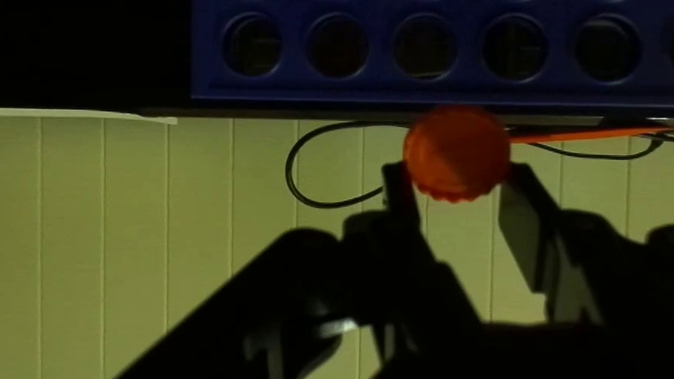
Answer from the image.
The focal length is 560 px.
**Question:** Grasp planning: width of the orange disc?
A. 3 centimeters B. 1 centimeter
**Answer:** A

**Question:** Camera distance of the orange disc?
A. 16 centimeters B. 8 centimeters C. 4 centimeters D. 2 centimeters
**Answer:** A

